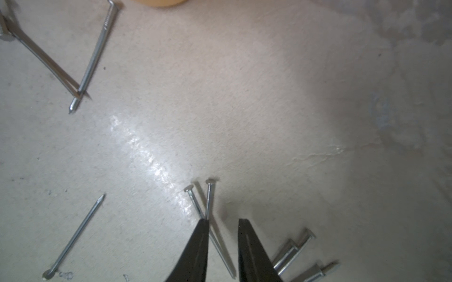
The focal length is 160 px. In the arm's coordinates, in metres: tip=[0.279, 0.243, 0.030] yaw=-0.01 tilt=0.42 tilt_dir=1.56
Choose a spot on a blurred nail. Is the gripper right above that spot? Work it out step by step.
Blurred nail: at (54, 71)
Spot straight below the gripper: (224, 213)
Offset right in the picture ≈ -0.116 m
Offset up in the picture ≈ 0.092 m
Picture right, in the arm's axes = (cos(yaw), sin(yaw)) = (cos(-0.01), sin(-0.01)) = (1.000, -0.010)
Picture up, in the arm's axes = (-sin(yaw), cos(yaw)) = (0.010, 1.000)
Move = offset right · picture right + offset up · picture up = -0.116 · (1.000, -0.010) + 0.092 · (0.010, 1.000) = (-0.115, 0.093) m
Target = tip + move = (0.279, 0.243) + (-0.115, 0.093) = (0.164, 0.336) m
Distance to move = √((-0.115)² + 0.093²) = 0.148 m
Lined up (within 0.02 m)? 0.148 ≥ 0.02, so no
